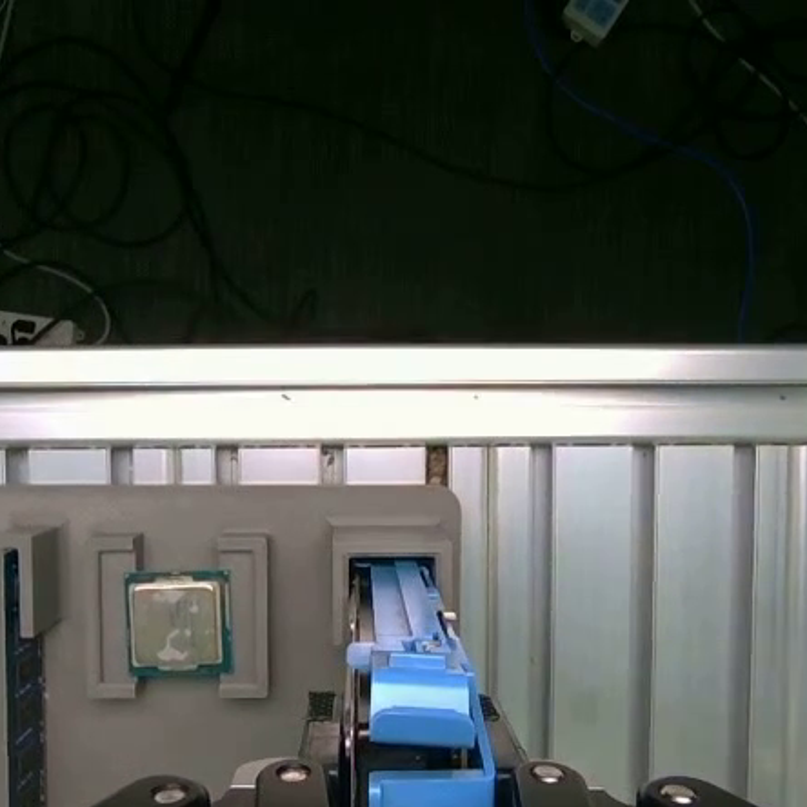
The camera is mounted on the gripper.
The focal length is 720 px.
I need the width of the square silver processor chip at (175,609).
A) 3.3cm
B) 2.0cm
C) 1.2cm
A
